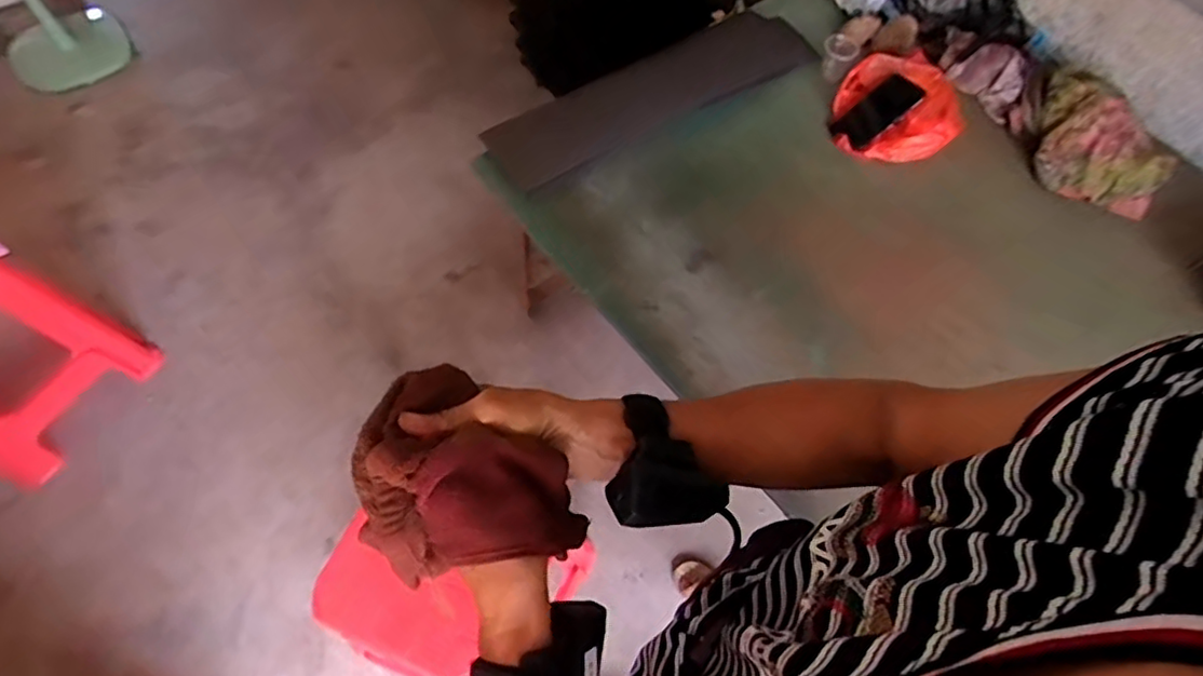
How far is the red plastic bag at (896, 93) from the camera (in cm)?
114.5
